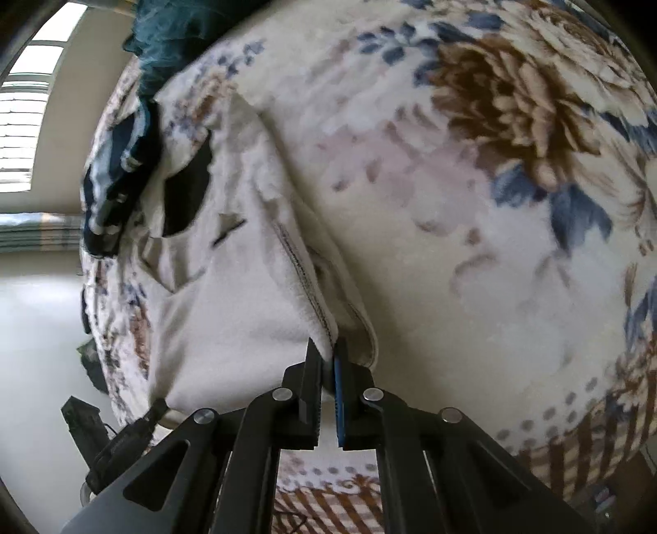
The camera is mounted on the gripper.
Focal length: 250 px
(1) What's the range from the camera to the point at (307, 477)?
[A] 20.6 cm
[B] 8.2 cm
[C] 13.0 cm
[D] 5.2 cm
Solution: [A]
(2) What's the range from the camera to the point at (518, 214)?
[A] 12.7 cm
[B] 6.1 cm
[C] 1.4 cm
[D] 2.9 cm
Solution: [A]
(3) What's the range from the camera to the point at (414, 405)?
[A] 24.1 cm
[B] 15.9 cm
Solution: [B]
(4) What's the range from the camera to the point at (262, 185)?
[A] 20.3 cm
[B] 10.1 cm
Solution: [A]
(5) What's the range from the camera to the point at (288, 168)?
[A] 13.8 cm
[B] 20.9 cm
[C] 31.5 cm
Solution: [B]
